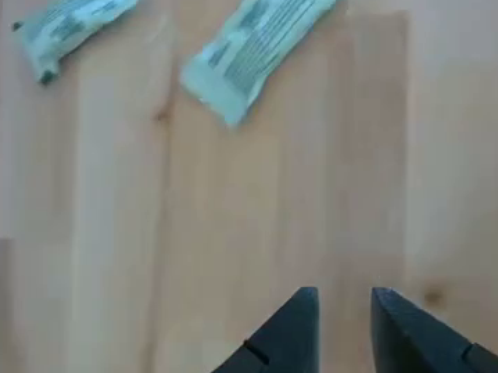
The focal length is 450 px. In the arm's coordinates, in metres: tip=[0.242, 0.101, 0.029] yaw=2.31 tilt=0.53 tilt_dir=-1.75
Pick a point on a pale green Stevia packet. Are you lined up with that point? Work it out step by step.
Pale green Stevia packet: at (225, 72)
Going straight down, the gripper lands at: (382, 299)
Gap right in the picture ≈ -0.055 m
Gap up in the picture ≈ 0.080 m
Picture right, in the arm's axes = (cos(yaw), sin(yaw)) = (cos(2.31), sin(2.31)) = (-0.674, 0.739)
Picture up, in the arm's axes = (-sin(yaw), cos(yaw)) = (-0.739, -0.674)
Move = gap right × picture right + gap up × picture up = -0.055 × (-0.674, 0.739) + 0.080 × (-0.739, -0.674) = (-0.022, -0.095) m
Target = tip + move = (0.242, 0.101) + (-0.022, -0.095) = (0.220, 0.006) m
Distance to move = √((-0.022)² + (-0.095)²) = 0.098 m
Lined up (within 0.02 m)? 0.098 ≥ 0.02, so no
